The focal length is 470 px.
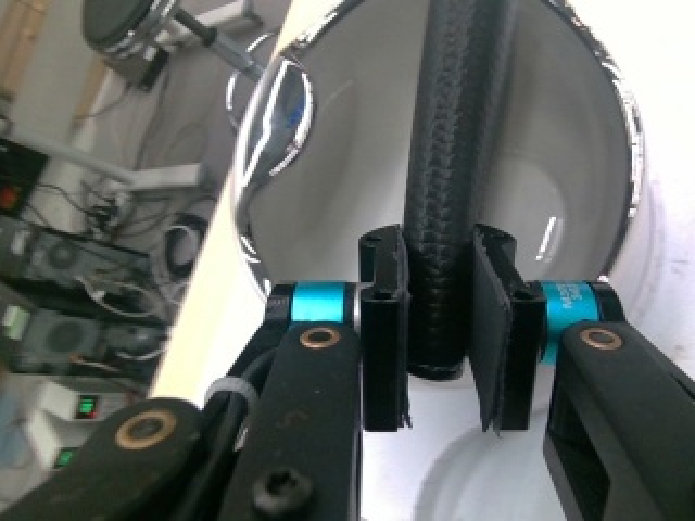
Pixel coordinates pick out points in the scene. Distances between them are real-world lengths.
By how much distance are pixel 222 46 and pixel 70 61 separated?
0.78 metres

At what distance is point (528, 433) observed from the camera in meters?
0.19

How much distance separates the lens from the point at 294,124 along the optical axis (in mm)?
140

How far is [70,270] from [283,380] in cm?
153.9

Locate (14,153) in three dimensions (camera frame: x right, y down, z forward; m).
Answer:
(-1.454, -0.473, 2.199)

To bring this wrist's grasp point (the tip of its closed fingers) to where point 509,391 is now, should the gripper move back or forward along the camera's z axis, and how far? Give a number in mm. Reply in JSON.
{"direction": "back", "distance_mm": 30}

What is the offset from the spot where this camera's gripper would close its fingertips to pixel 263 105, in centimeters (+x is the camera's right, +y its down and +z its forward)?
(-4.5, -5.5, 3.5)

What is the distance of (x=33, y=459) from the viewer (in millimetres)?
1692

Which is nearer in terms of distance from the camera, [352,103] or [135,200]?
[352,103]

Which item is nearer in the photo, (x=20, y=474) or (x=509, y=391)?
(x=509, y=391)

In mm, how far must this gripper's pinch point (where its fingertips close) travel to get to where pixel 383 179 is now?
104

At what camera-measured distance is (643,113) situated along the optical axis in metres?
0.19

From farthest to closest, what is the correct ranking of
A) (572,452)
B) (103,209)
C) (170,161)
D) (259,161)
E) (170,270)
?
(103,209) > (170,161) > (170,270) > (259,161) > (572,452)

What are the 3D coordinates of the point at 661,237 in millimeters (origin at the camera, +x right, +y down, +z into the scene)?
(123, -9, 173)

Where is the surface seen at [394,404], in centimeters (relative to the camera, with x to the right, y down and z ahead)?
(0.9, 2.6, 8.6)

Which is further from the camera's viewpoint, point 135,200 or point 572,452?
point 135,200

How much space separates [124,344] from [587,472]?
4.748 ft

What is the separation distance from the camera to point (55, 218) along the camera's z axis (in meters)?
2.01

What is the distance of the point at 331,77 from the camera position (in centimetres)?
17.4

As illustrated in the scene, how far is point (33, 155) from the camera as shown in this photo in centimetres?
224.6

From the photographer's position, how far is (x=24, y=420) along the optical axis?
1789 mm

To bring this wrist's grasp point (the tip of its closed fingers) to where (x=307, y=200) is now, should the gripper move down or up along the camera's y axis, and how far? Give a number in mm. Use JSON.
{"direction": "up", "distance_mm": 30}

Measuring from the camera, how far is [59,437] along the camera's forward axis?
136.0 cm

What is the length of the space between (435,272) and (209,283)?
276mm

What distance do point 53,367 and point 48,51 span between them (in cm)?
97.8

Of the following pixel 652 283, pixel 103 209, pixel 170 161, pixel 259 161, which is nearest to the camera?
pixel 259 161

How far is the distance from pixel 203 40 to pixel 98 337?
2.623 ft
